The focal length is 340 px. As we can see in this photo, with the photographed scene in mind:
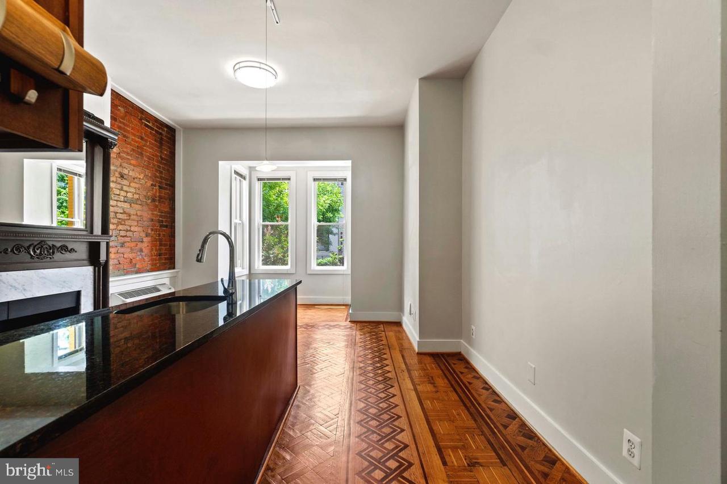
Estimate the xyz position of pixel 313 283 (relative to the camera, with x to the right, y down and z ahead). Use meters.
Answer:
(-0.97, 0.82, 6.55)

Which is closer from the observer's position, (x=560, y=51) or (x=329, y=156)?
(x=560, y=51)

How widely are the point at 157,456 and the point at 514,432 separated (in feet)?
6.64

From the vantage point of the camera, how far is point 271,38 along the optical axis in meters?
2.97

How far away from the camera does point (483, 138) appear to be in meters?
3.10

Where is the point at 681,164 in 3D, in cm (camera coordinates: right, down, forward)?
(68, -16, 71)

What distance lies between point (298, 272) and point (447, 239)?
370 cm

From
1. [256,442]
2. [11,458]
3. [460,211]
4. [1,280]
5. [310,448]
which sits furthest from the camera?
[460,211]

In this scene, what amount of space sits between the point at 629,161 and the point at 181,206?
551 cm

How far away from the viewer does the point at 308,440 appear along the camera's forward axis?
199 cm

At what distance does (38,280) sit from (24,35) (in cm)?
291

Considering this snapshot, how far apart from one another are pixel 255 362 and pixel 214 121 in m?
4.45

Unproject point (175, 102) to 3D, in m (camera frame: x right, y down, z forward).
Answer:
(-2.42, -1.80, 4.33)

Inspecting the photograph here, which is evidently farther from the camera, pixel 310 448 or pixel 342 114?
pixel 342 114

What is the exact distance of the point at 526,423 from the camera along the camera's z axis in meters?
2.18

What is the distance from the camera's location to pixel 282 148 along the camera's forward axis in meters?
5.25

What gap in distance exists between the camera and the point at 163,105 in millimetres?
4414

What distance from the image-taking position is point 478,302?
322cm

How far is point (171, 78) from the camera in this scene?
12.2 ft

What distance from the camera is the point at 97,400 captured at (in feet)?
1.89

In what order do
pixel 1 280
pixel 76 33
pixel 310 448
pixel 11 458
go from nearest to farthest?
pixel 11 458 < pixel 76 33 < pixel 310 448 < pixel 1 280

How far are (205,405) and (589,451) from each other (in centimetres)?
177

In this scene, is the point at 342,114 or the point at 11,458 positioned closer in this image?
the point at 11,458
